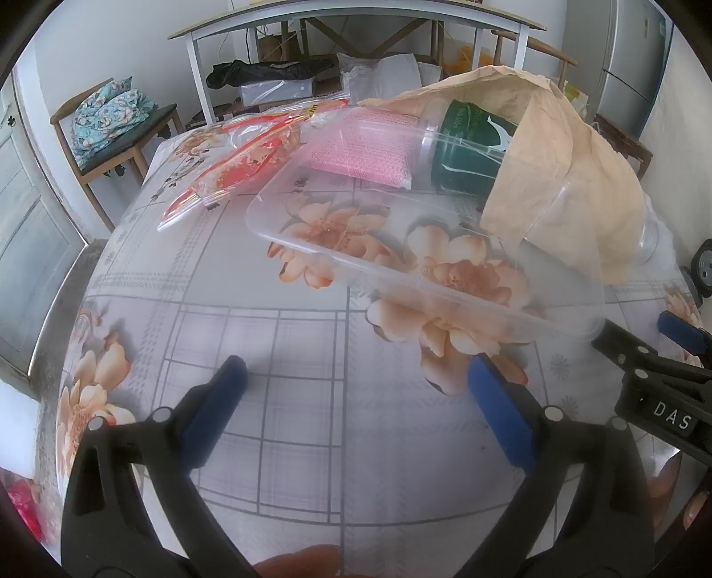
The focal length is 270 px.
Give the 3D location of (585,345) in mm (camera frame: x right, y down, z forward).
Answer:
(135, 36, 118)

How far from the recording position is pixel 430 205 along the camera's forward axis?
183 millimetres

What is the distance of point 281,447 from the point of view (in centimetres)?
10.2

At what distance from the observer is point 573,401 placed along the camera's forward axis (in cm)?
9.7

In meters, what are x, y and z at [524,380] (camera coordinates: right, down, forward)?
(0.079, 0.046, 0.107)

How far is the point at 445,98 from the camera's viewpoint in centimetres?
15.3

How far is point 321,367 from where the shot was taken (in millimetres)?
124

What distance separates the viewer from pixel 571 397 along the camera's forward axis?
99mm

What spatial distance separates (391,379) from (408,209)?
11.4 cm

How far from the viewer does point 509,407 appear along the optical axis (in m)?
0.07

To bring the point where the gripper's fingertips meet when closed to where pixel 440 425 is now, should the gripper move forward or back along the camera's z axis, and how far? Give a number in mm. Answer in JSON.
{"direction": "back", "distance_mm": 24}

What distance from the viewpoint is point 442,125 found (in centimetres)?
15.5

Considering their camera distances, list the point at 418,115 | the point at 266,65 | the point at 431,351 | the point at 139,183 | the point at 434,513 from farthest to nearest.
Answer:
1. the point at 139,183
2. the point at 266,65
3. the point at 418,115
4. the point at 431,351
5. the point at 434,513

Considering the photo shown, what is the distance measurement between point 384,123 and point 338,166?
47mm

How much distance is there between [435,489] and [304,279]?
0.416 ft

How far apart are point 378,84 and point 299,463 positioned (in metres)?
1.40

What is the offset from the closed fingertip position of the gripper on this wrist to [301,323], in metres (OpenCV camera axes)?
(-0.029, -0.015, 0.007)

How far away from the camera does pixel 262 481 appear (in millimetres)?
91

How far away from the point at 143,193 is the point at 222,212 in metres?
0.14

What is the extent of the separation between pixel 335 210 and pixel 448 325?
4.17 inches

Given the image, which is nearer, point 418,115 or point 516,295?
point 516,295

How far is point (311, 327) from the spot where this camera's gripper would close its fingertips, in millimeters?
27

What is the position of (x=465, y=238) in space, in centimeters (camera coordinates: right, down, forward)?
(6.8, -3.0, 16.2)

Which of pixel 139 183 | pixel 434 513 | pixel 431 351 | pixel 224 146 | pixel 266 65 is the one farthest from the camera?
pixel 139 183

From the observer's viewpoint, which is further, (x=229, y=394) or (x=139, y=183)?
(x=139, y=183)

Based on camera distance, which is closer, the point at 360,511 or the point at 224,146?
the point at 360,511

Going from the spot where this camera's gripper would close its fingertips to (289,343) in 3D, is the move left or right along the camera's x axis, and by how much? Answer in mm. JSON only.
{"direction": "left", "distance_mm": 33}
